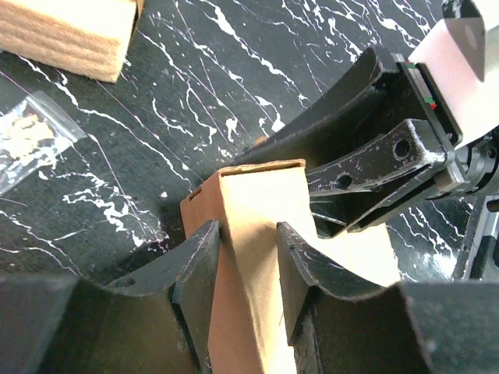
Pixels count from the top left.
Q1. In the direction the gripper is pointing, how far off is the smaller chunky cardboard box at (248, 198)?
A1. 1.2 centimeters

